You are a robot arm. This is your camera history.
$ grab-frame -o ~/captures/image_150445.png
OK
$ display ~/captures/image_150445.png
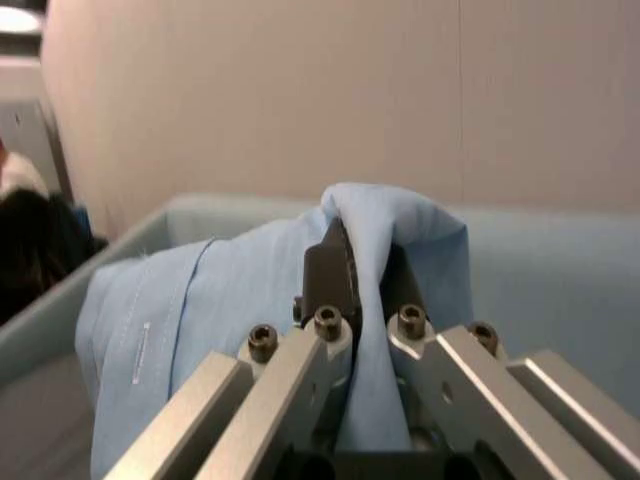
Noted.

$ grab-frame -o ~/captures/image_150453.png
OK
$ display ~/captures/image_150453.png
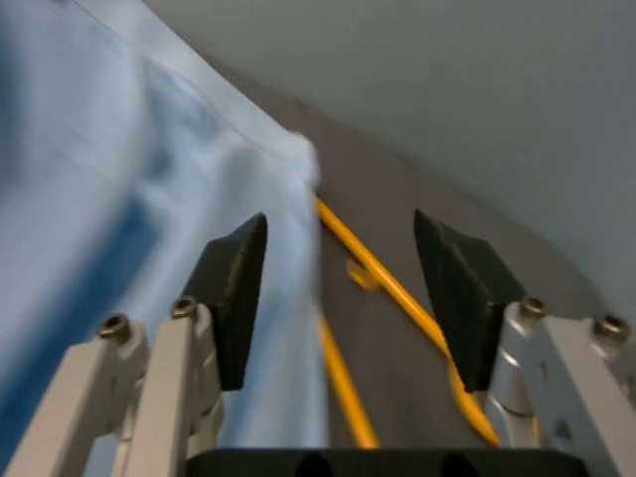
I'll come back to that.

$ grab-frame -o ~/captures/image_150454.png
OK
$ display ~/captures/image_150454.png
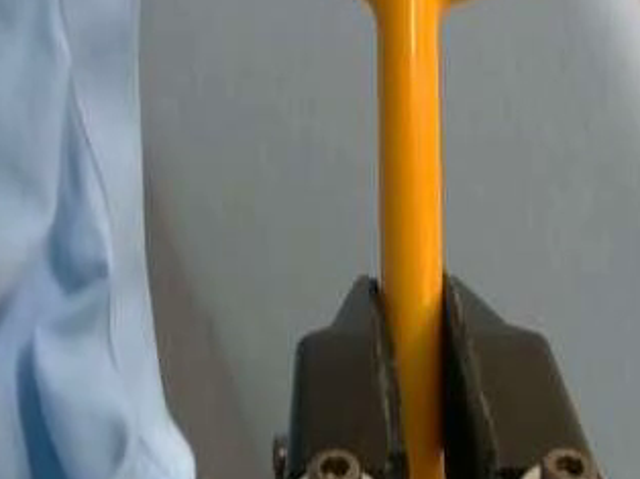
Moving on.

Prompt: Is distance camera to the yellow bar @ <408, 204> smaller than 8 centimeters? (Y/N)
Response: N.

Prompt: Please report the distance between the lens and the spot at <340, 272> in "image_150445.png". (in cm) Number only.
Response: 11.5

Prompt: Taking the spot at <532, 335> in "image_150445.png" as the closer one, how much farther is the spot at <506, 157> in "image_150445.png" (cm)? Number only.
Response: 13.3

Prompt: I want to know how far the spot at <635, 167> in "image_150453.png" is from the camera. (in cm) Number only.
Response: 33.1

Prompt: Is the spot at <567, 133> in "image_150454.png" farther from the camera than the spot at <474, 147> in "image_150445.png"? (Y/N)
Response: N.

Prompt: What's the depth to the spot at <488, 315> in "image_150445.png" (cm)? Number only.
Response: 41.6

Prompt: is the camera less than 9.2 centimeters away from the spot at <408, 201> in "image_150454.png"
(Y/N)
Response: N.

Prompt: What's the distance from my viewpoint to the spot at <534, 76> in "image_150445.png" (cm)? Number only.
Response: 46.6

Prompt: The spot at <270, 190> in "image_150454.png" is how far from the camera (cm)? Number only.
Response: 51.9

